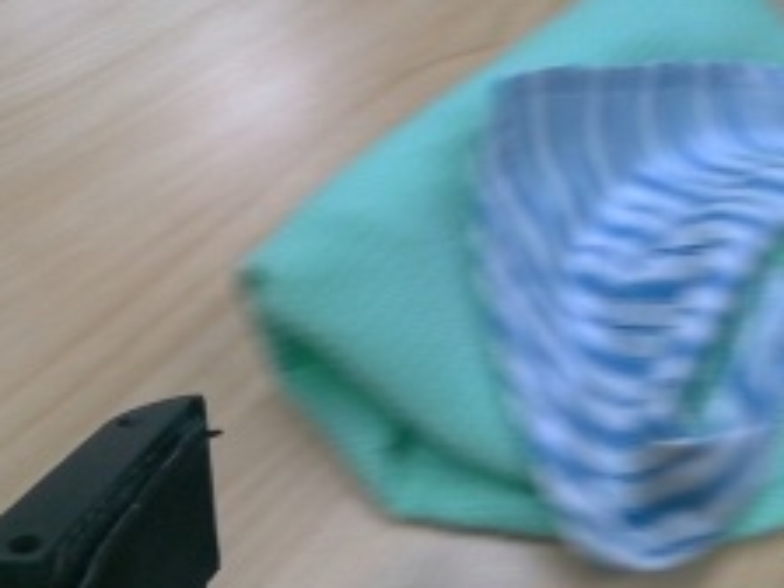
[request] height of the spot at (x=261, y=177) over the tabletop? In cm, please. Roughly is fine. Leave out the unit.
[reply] 0
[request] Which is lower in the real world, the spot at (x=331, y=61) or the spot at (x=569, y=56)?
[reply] spot at (x=331, y=61)
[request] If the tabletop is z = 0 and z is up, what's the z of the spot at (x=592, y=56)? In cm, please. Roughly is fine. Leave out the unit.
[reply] 4
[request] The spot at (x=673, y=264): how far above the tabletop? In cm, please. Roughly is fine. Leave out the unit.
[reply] 2
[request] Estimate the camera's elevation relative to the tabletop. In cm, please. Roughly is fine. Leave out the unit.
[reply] 14
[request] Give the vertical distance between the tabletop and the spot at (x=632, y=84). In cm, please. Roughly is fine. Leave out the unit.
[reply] 3
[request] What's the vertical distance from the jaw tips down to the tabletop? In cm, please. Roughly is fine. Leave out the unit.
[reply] 4
